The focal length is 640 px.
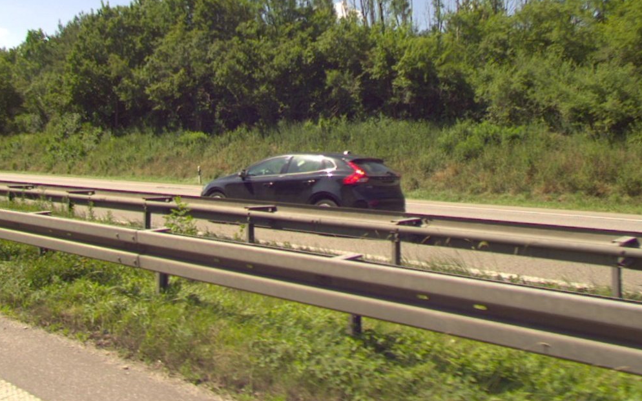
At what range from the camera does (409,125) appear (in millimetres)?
33035

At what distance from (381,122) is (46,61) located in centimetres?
4338

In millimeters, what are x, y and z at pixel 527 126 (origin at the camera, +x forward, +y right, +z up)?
(30790, 9533, 3387)

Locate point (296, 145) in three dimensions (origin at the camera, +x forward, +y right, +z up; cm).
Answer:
(3582, -144, 299)

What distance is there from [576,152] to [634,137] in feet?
6.83

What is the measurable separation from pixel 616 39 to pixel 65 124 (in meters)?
41.5

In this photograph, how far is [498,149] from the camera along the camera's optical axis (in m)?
28.6

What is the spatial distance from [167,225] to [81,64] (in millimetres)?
41494

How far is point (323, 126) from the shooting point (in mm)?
35996

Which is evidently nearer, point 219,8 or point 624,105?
point 624,105

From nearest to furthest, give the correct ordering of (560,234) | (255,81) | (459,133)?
(560,234) < (459,133) < (255,81)

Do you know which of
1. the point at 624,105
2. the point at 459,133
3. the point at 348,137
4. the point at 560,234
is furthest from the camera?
the point at 348,137

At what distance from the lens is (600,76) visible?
2667cm

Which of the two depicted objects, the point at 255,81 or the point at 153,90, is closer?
the point at 255,81

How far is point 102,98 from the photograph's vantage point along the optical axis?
52796 millimetres

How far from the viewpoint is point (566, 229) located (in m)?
5.90

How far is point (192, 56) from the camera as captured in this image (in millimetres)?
44122

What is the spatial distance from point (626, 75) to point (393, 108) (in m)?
12.1

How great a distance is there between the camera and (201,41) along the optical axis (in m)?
45.0

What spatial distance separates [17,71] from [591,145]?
58537 millimetres

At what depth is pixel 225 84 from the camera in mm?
39336

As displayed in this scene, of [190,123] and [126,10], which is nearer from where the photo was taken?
[190,123]

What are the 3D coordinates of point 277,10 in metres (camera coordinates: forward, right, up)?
(45.44, -3.17, 13.38)
